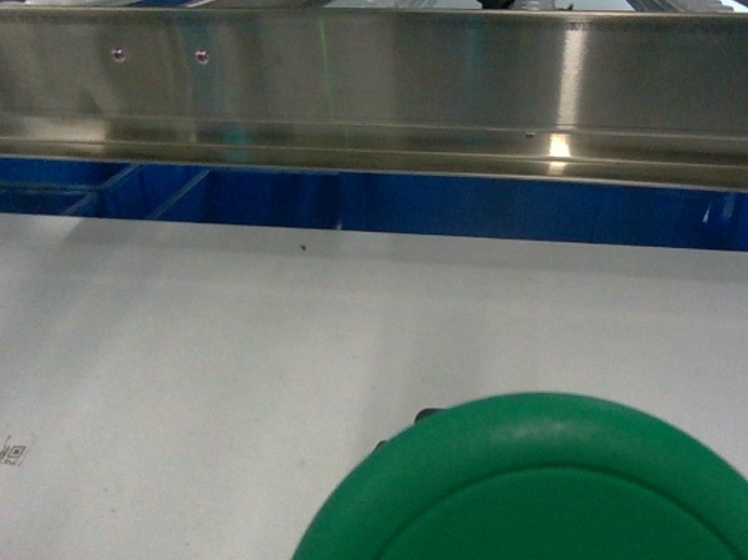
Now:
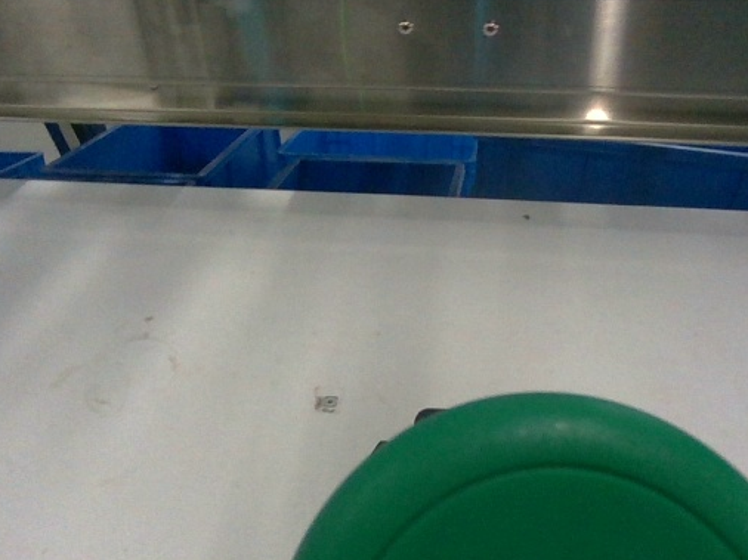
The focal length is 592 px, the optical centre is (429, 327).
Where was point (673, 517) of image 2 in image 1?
on the gripper
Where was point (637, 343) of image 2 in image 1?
[373, 385]
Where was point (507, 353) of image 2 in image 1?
[233, 396]
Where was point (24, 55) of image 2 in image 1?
out of view
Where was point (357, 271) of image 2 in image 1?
[119, 304]
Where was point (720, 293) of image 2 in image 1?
[483, 329]
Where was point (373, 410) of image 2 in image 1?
[70, 457]
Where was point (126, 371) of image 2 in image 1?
out of view
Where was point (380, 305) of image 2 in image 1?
[127, 341]
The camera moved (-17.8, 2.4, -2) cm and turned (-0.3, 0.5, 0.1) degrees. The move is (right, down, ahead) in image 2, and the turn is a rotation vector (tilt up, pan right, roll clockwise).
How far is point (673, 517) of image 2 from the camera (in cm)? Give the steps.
In image 1: it moves with the camera, so can't triangulate
Depth by eye ≈ 6.5 cm
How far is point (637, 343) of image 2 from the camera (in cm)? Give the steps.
In image 1: (373, 385)
Lens distortion: small
Corrected for the turn = (373, 385) rotated by (0.3, -0.5, -0.1) degrees = (368, 382)
Parallax in x = 368 − 637 = -269 px
Pixels from centre = 368 − 429 = -61 px
Depth = (focal length × move right − pixels from centre × move ahead) ÷ parallax = (592 × (-17.8) − (-61) × (-2)) ÷ (-269) = (-10537.6 − 122) ÷ (-269) = -10659.6 ÷ (-269) = 39.6 cm
